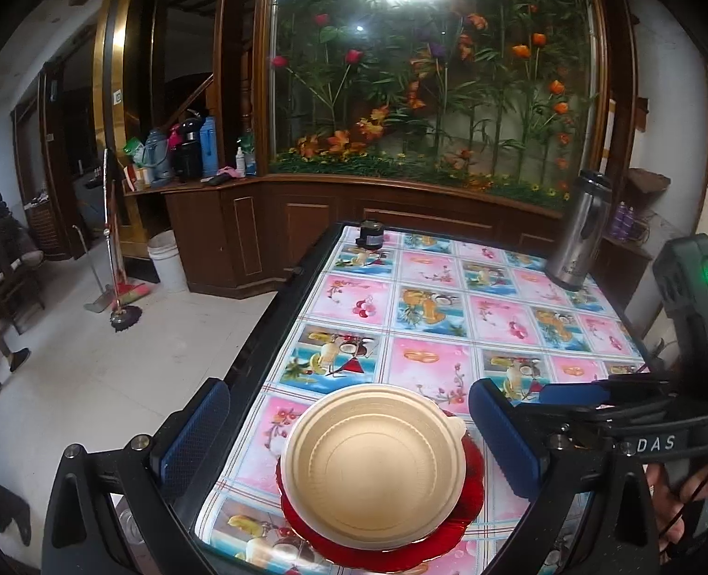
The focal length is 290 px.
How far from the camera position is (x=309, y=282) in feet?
1.811

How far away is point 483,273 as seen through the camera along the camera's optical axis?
615mm

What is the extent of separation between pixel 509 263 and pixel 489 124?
3.027ft

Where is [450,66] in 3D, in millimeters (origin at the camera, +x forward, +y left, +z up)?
(988, -459, 1047)

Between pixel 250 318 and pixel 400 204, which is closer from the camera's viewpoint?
pixel 400 204

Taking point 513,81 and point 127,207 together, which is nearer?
point 513,81

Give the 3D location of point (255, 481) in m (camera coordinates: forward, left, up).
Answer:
(0.240, 0.105, -0.207)

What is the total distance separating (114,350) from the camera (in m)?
1.211

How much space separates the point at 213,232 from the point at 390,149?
1036 mm

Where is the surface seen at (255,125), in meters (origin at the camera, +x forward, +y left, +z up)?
(1.214, 0.491, 0.821)

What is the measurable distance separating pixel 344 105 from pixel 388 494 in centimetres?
145.4

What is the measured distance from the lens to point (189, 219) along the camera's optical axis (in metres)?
1.383

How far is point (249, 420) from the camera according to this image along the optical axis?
11.96 inches

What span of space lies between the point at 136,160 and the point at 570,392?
2020 mm

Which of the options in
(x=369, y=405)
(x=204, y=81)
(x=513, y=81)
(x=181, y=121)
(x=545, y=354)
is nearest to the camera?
(x=369, y=405)

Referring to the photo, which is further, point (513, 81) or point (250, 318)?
point (250, 318)

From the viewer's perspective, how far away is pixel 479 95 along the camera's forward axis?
1055 mm

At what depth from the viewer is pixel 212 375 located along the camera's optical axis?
118.4cm

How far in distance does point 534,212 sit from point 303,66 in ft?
4.546

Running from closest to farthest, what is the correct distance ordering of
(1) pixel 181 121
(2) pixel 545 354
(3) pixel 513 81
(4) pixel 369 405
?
(4) pixel 369 405 < (2) pixel 545 354 < (3) pixel 513 81 < (1) pixel 181 121

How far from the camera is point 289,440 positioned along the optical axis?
198mm

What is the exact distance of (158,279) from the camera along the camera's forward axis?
1772 mm

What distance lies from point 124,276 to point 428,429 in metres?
2.320
